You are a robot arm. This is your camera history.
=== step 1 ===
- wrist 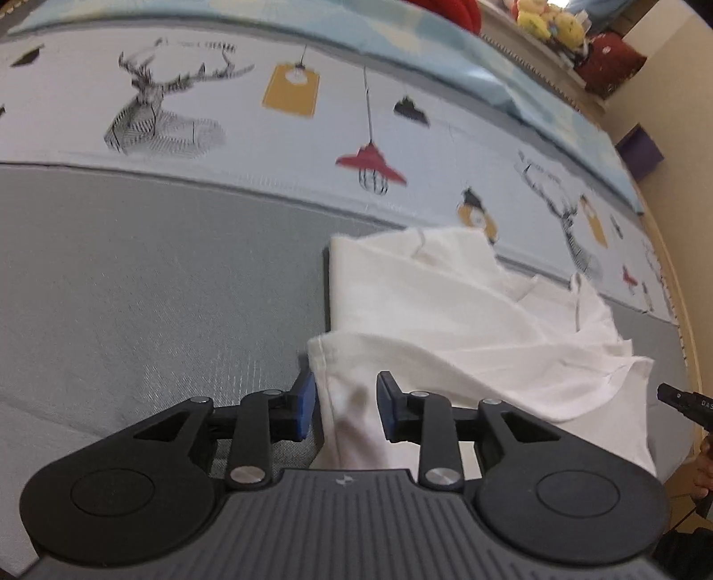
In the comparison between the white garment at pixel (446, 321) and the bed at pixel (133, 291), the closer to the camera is the bed.
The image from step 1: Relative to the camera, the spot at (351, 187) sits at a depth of 305 mm.
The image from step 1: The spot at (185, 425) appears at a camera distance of 75 mm.
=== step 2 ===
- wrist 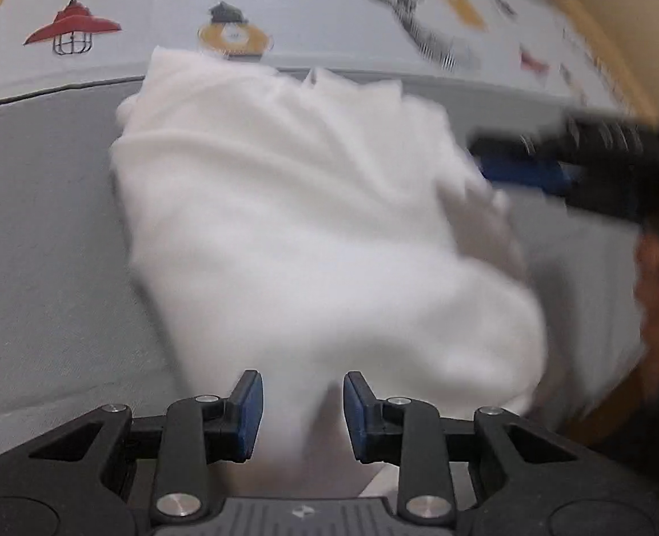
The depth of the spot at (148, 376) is 194 mm.
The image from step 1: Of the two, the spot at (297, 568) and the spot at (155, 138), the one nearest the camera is the spot at (297, 568).
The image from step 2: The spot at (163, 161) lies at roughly 190 mm from the camera.
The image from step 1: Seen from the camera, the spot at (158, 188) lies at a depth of 227 mm.
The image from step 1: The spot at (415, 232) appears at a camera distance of 265 mm.
